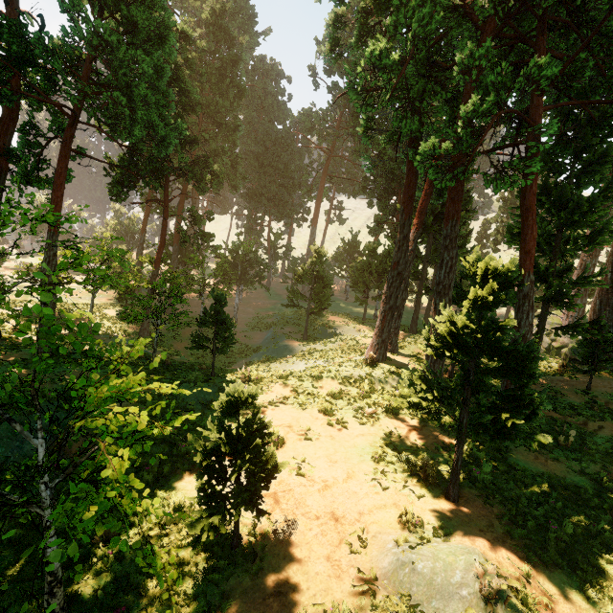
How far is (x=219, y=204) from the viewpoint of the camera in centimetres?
6106

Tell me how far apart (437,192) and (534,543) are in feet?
65.3

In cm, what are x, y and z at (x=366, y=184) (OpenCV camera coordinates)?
(815, -1663, 4175)

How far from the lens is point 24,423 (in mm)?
8422

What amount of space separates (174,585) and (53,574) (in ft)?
6.64

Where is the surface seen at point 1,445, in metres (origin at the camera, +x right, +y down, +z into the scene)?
(-7.85, 3.58, 7.88)

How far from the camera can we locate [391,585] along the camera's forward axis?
565 centimetres

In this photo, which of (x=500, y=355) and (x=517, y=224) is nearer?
(x=500, y=355)

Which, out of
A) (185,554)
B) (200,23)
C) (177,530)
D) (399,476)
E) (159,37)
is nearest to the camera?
(185,554)

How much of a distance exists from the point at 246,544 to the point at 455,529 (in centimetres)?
454

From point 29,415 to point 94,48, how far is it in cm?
1515

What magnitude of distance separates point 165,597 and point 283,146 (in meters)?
51.5

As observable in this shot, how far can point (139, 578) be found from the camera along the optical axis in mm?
5594

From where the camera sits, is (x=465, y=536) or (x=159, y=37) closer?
(x=465, y=536)

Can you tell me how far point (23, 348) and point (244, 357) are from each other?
1406 cm

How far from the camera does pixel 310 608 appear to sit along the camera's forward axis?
5.34 meters

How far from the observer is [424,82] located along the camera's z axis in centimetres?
1241

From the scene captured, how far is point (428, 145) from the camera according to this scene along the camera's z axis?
28.2 ft

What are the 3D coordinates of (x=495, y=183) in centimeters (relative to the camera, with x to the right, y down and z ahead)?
(589, -383, 954)

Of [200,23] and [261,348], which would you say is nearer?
[261,348]

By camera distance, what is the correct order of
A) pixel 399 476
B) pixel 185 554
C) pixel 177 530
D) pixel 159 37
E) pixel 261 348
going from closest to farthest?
pixel 185 554, pixel 177 530, pixel 399 476, pixel 159 37, pixel 261 348

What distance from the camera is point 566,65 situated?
9164 millimetres

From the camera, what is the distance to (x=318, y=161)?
63031 millimetres
